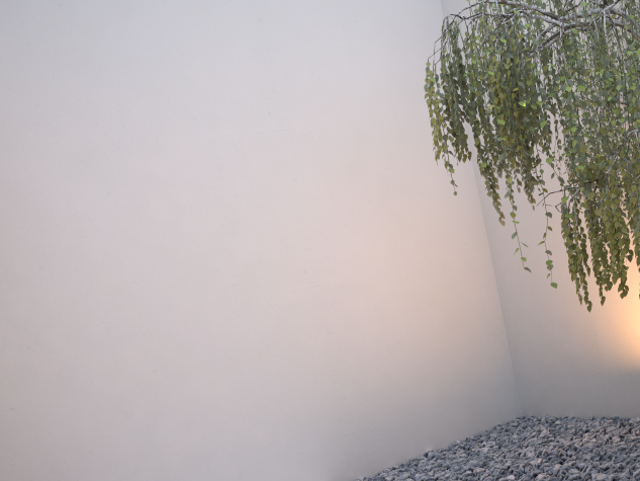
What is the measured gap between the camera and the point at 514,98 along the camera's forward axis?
10.4ft

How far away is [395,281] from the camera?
213 inches

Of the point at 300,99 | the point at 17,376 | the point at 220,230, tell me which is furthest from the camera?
the point at 300,99

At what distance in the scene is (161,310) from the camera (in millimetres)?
4752

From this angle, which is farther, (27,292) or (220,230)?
(220,230)

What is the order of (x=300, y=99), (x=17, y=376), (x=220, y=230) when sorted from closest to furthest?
1. (x=17, y=376)
2. (x=220, y=230)
3. (x=300, y=99)

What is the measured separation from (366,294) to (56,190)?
1633 millimetres

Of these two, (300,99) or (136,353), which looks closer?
(136,353)

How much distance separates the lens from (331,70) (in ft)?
17.7

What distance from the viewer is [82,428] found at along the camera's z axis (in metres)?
4.51

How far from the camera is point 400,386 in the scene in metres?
5.31

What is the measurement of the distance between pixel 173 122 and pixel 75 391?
1.41 meters

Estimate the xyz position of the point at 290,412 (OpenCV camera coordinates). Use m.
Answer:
(-0.16, 0.95, 4.97)

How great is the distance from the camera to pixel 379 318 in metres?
5.31

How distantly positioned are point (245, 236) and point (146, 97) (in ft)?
2.64

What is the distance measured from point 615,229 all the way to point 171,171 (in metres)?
2.74

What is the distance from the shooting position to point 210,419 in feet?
15.6

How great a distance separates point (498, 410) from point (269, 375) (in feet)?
5.25

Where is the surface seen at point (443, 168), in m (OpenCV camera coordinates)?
(0.75, -0.48, 5.69)

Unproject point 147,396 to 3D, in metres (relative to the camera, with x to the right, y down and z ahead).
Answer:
(-0.80, 0.78, 4.65)

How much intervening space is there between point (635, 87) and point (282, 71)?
293 cm

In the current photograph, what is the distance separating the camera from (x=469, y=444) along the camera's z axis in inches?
207

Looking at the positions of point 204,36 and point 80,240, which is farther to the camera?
point 204,36
